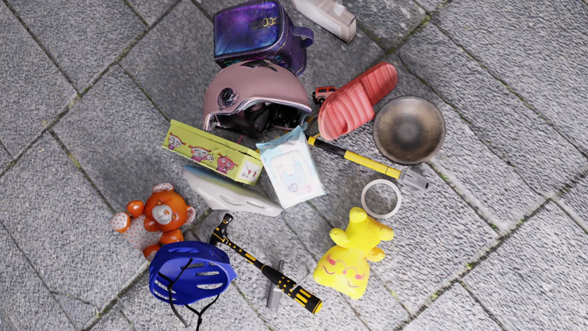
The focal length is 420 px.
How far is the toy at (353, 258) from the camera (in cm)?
95.8
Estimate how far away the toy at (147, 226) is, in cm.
103.8
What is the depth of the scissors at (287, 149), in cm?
104.5
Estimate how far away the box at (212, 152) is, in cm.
101.0
